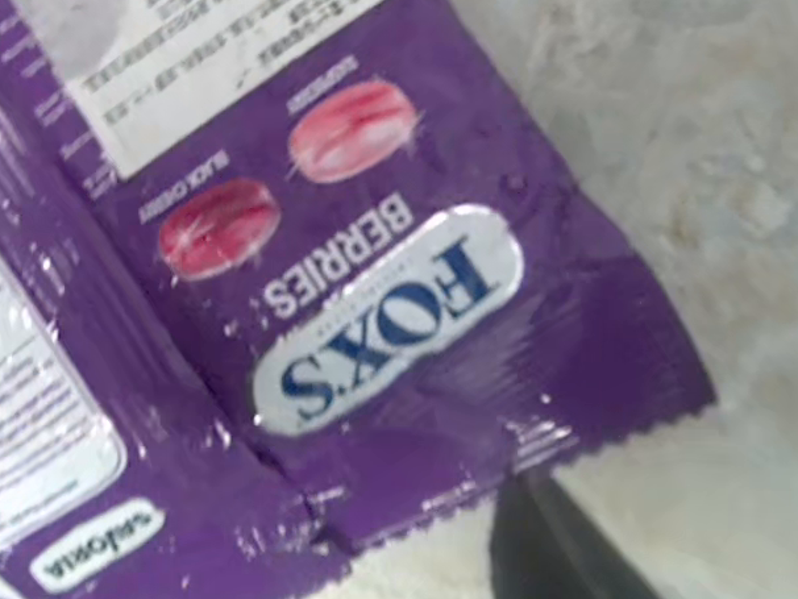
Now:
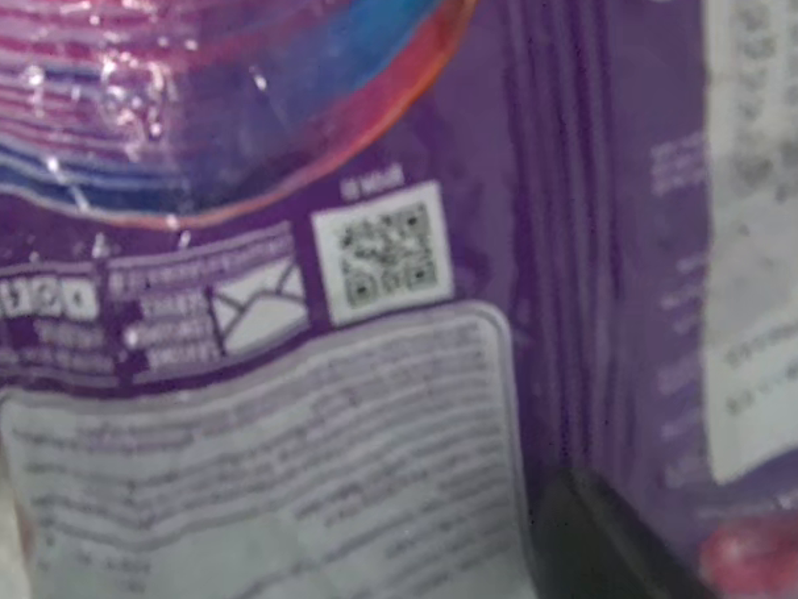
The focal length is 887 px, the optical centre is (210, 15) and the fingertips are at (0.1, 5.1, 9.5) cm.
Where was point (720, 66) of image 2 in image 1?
out of view
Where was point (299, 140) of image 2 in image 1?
out of view
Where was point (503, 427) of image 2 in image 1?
out of view
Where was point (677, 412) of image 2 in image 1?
[68, 136]
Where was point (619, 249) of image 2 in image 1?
out of view
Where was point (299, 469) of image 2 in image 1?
out of view
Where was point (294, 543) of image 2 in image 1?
out of view
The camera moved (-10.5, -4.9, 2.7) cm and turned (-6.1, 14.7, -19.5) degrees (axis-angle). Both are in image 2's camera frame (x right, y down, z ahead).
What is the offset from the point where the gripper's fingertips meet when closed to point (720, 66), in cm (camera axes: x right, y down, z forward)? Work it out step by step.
In image 1: out of view, so can't triangulate
Depth ~ 8.8 cm
Right of the camera = (x - centre x) * depth / focal length = (720 - 210) * 8.8 / 887 = 5.1 cm
Down from the camera = (y - centre y) * depth / focal length = (66 - 15) * 8.8 / 887 = 0.5 cm
Offset = (right, down, depth) - fingertips = (5.1, 0.5, 8.8) - (0.1, 5.1, 9.5) = (5.0, -4.6, -0.7) cm
Between the fingers? no
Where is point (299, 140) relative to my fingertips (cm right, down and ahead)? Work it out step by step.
In image 1: out of view, so can't triangulate
Depth ~ 8.3 cm
Right of the camera = (x - centre x) * depth / focal length = (299 - 210) * 8.3 / 887 = 0.8 cm
Down from the camera = (y - centre y) * depth / focal length = (140 - 15) * 8.3 / 887 = 1.2 cm
Offset = (right, down, depth) - fingertips = (0.8, 1.2, 8.3) - (0.1, 5.1, 9.5) = (0.7, -3.9, -1.2) cm
Between the fingers? no
